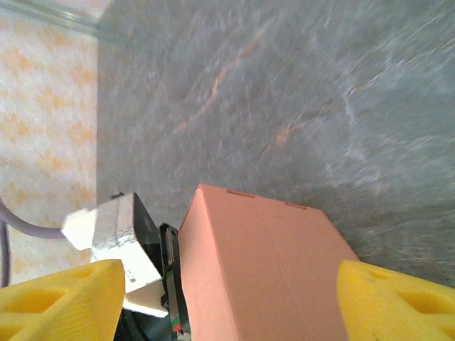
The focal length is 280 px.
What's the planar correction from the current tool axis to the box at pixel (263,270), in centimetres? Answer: 1.5 cm to the right, then 2.5 cm down
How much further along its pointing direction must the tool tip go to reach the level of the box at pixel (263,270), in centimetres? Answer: about 2.5 cm
